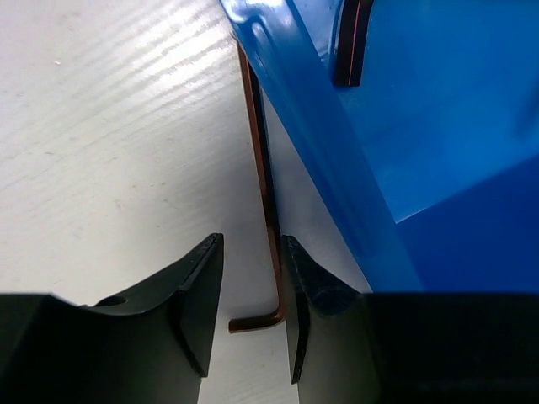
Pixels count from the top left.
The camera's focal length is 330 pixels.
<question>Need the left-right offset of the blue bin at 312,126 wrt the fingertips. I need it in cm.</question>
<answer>right 1.9 cm</answer>
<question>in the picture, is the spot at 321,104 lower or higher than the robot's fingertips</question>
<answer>higher</answer>
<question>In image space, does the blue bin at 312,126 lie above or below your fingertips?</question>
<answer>above</answer>
